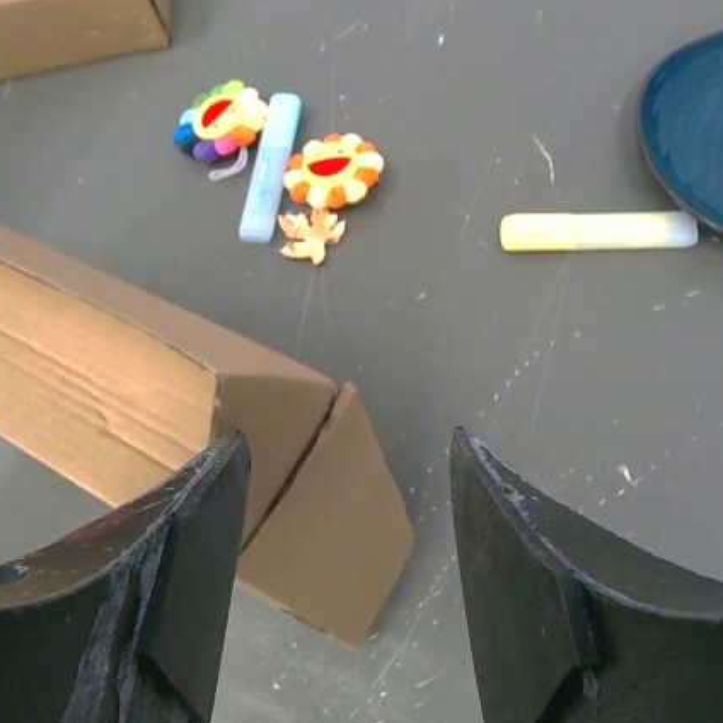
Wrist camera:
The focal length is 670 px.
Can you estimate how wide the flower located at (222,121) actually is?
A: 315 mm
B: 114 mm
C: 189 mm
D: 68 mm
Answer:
D: 68 mm
